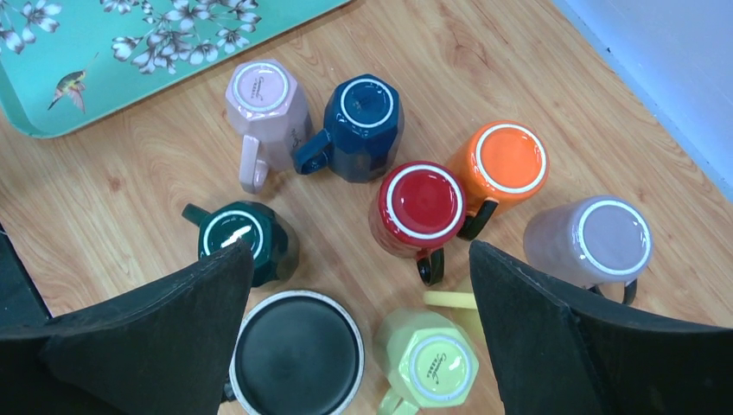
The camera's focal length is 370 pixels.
Prompt: Looking from the camera, where would a wedge on the red mug seen at (418, 207) stop it from drifting sideways into the pink mug seen at (268, 114), left or right?
Response: left

Prompt: Using only one horizontal arrow key, which one, right or left, walks a crosshair from the red mug seen at (418, 207) onto the pink mug seen at (268, 114)?
Response: left

